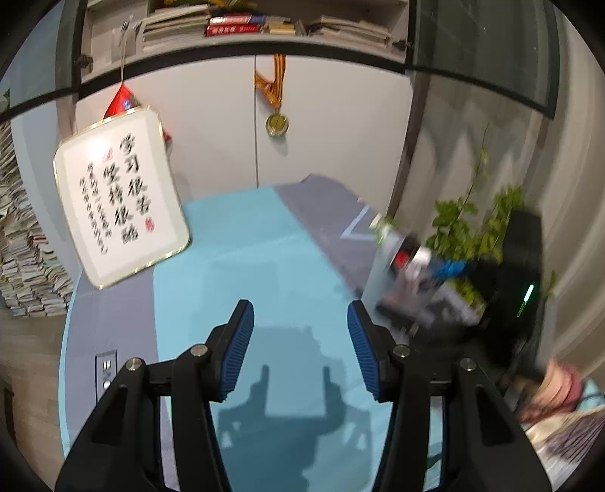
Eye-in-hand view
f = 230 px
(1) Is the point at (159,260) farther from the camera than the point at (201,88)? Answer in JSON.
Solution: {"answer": false}
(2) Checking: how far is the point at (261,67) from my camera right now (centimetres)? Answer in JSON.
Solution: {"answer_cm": 44.8}
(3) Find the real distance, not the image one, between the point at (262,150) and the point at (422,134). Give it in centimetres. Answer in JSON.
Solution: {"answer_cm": 60.0}
